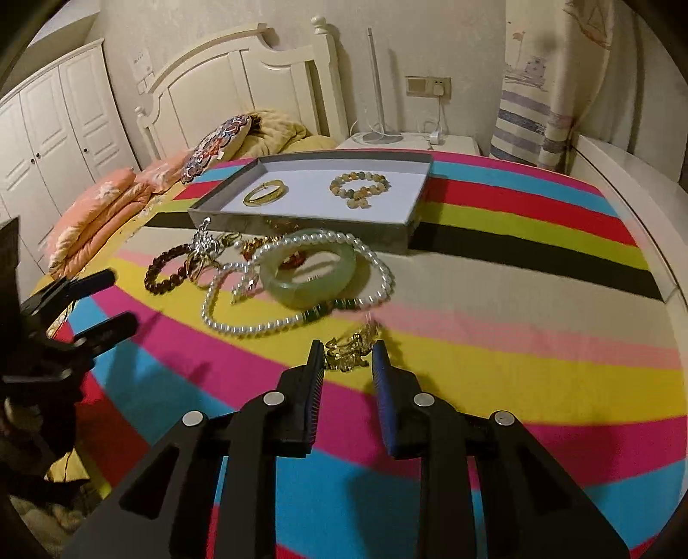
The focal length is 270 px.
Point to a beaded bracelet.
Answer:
[359,189]

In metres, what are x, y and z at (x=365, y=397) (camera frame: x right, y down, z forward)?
(0.011, 0.067, 0.145)

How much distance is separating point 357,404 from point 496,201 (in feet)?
0.867

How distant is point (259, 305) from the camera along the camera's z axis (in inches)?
8.23

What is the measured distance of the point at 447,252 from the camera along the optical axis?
217mm

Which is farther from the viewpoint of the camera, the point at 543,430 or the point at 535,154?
the point at 535,154

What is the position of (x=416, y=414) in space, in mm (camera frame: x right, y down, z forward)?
(21, 40, 72)

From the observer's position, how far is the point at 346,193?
29.7cm

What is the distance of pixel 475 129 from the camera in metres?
0.819

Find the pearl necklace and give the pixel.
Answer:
(258, 329)

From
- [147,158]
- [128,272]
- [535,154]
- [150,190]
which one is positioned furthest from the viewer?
[147,158]

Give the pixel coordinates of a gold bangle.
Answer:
(266, 194)

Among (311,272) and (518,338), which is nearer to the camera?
(518,338)

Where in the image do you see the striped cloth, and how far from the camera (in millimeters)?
(537, 370), 132 millimeters

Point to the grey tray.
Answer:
(301, 224)

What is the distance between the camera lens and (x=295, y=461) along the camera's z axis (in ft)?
0.405

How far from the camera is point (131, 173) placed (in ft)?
3.024

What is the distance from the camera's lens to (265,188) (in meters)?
0.364

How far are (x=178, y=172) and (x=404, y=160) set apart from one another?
4.394 ft

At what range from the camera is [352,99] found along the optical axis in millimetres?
911

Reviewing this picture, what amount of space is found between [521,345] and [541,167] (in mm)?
480

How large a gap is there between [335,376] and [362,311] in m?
0.053
